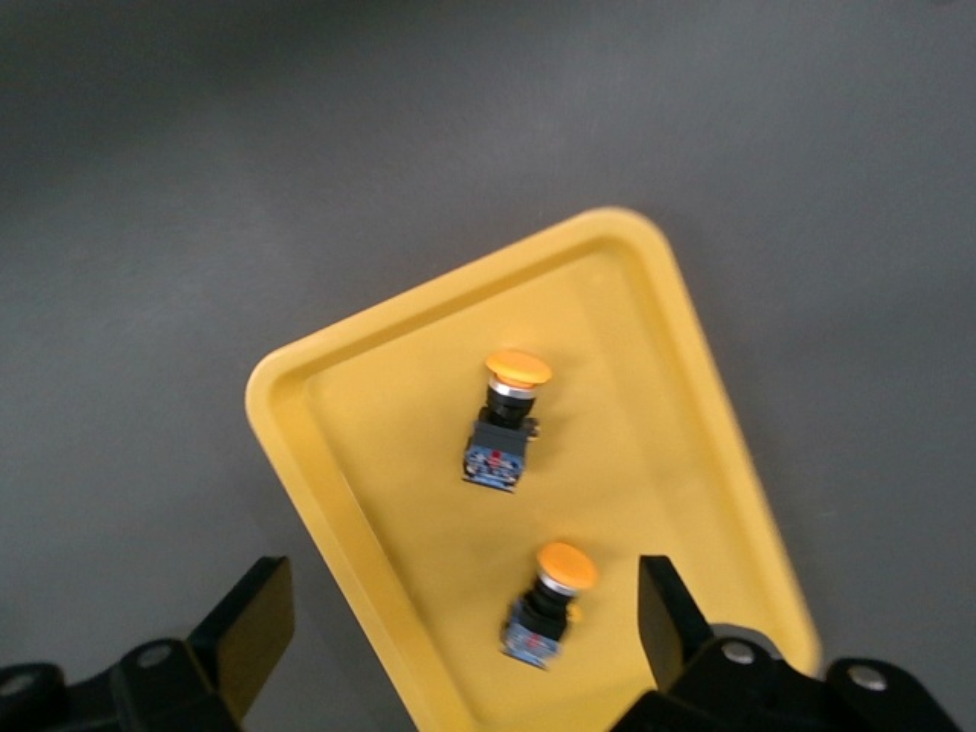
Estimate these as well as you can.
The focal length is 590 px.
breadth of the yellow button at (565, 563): 3.7 cm
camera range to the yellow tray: 37.9 cm
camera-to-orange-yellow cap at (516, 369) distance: 33.3 cm
